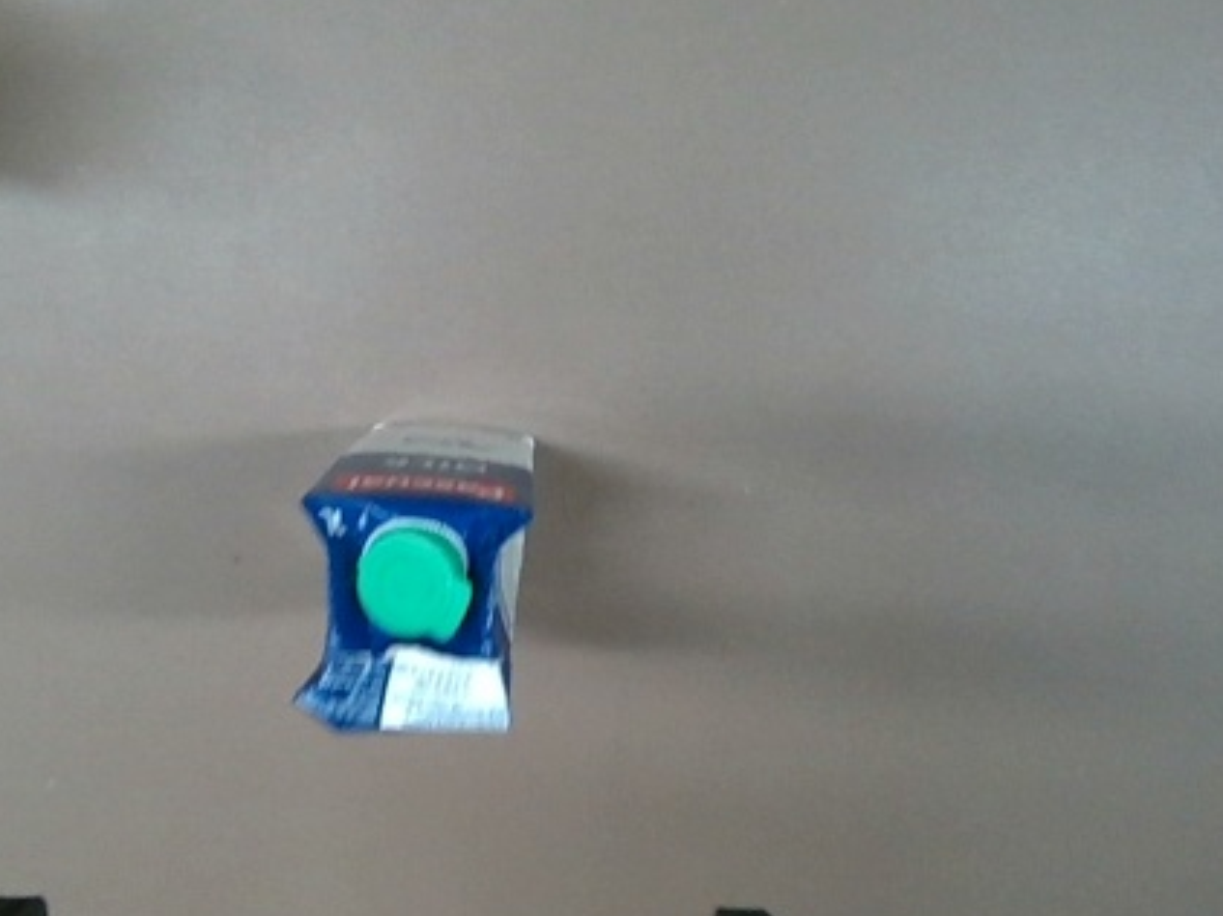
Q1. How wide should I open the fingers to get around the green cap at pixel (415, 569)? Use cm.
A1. 3.3 cm

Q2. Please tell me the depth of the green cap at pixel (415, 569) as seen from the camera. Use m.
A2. 0.331 m

